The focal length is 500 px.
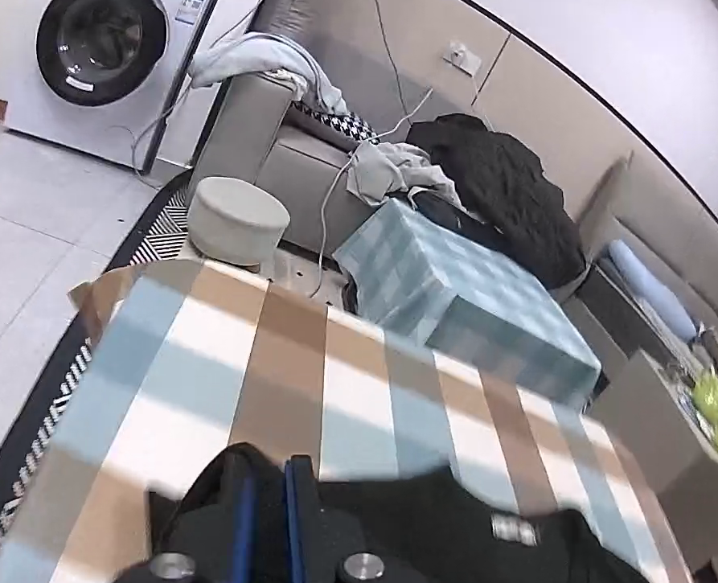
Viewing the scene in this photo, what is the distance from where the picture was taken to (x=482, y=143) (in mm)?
1856

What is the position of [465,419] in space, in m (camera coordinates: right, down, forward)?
(0.119, 0.135, 0.518)

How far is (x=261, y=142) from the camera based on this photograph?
1528mm

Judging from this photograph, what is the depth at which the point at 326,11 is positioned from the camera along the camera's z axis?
183.7 centimetres

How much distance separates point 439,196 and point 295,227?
0.503m

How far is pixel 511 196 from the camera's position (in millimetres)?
1845

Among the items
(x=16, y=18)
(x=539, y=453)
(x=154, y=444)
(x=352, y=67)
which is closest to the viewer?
(x=154, y=444)

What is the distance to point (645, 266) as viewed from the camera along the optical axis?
2597 millimetres

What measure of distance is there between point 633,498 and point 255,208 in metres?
1.223

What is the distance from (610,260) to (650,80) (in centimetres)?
111.3

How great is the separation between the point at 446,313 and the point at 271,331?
73.0 centimetres

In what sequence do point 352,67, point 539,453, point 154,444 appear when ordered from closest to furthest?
1. point 154,444
2. point 539,453
3. point 352,67

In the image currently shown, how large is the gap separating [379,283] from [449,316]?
304mm

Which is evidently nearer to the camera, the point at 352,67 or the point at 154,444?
the point at 154,444

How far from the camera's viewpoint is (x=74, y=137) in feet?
5.179

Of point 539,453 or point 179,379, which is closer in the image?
point 179,379

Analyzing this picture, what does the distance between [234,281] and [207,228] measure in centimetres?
91.1

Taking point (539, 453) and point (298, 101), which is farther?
point (298, 101)

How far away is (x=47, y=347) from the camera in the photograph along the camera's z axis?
906 millimetres

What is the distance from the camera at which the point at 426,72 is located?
2.092 meters

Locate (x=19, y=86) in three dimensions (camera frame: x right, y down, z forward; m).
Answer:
(-1.206, -0.816, 1.419)

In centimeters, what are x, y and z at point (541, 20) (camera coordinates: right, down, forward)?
(94.0, -132.8, 206.0)

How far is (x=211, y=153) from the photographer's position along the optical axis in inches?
60.40
